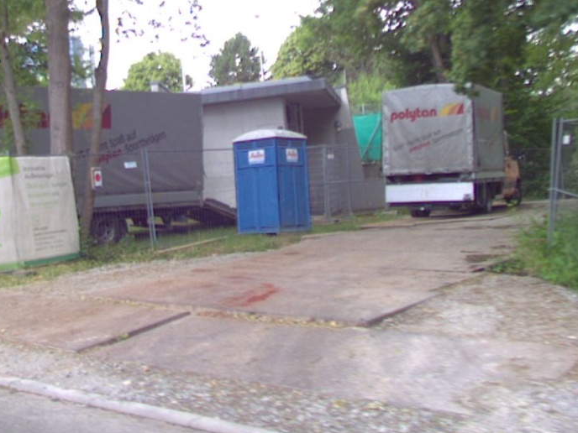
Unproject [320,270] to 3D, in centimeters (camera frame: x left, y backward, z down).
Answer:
(-36, -1084, 67)

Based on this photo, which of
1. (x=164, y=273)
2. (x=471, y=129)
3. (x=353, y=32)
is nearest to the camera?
(x=164, y=273)

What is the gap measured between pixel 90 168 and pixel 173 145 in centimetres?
452

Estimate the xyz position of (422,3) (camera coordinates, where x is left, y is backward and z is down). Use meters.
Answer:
(-1.24, -8.26, -1.98)

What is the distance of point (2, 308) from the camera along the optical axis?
957 centimetres

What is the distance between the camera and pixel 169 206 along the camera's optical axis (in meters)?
19.3

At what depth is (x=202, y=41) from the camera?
1766 cm

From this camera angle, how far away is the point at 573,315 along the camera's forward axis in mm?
7588

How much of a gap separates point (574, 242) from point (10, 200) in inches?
313

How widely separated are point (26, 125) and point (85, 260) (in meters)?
2.79

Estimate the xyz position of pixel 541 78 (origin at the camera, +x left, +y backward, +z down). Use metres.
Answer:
(-9.58, -34.10, -5.21)

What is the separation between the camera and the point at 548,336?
22.1 ft

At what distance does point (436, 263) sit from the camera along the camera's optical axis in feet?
36.1

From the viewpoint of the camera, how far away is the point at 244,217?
21291 mm

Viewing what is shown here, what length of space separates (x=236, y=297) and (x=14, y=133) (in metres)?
7.30

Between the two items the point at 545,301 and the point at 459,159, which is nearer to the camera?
the point at 545,301

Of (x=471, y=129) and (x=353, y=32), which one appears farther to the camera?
(x=353, y=32)

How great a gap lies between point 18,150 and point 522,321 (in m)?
9.78

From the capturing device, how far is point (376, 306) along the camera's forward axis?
8.15 meters

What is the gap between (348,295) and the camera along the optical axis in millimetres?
8890

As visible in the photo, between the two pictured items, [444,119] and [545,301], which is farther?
[444,119]

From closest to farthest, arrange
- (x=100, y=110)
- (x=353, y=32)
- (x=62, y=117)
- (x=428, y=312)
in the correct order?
(x=428, y=312) < (x=62, y=117) < (x=100, y=110) < (x=353, y=32)

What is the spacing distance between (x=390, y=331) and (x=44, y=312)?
13.1 feet
